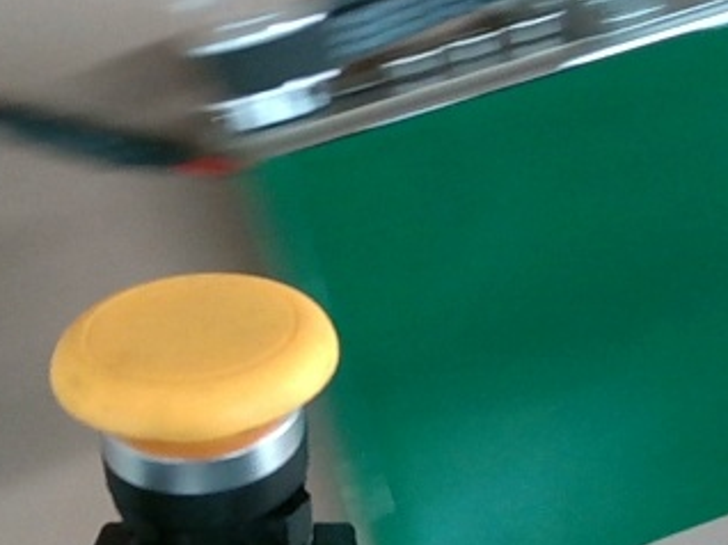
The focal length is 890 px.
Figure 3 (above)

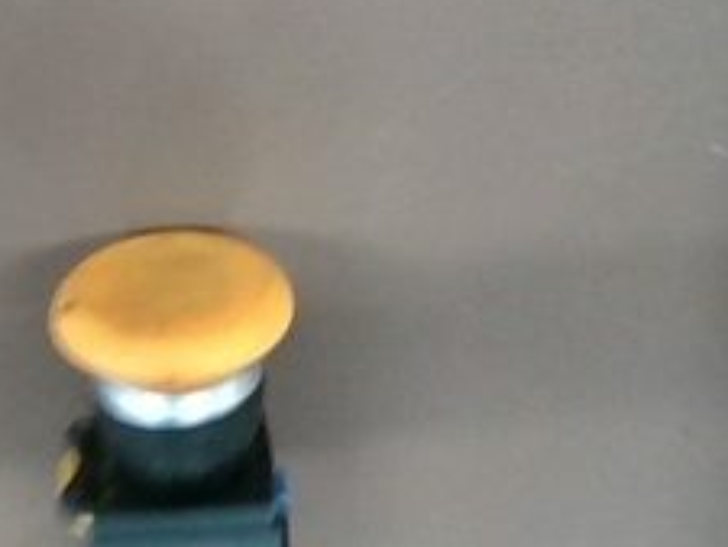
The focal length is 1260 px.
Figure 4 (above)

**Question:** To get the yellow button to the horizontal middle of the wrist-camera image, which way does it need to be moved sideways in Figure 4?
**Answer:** Right.

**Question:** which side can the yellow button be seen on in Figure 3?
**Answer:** Left.

